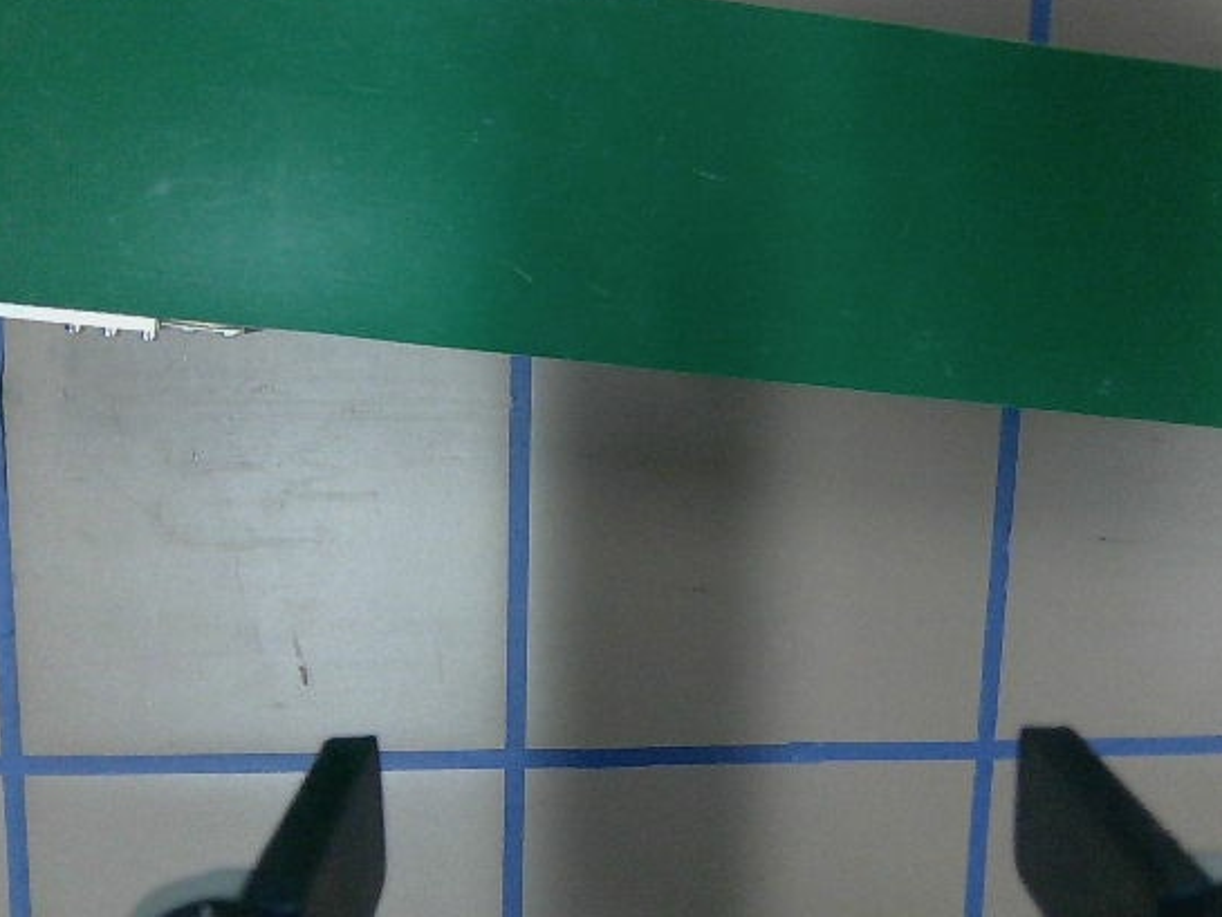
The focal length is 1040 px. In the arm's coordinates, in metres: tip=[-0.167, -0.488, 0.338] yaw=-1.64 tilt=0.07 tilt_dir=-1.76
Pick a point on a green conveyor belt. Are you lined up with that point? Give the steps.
Green conveyor belt: pixel (232, 131)
Spot straight below the gripper: (588, 422)
Gap right in the picture ≈ -0.141 m
Gap up in the picture ≈ 0.129 m
Picture right, in the arm's axes = (cos(yaw), sin(yaw)) = (cos(-1.64), sin(-1.64)) = (-0.069, -0.998)
Picture up, in the arm's axes = (-sin(yaw), cos(yaw)) = (0.998, -0.069)
Move = gap right × picture right + gap up × picture up = -0.141 × (-0.069, -0.998) + 0.129 × (0.998, -0.069) = (0.138, 0.132) m
Goal = tip + move = (-0.167, -0.488) + (0.138, 0.132) = (-0.029, -0.356) m
Length of the move = √(0.138² + 0.132²) = 0.191 m
Lined up (within 0.02 m)? 0.191 ≥ 0.02, so no
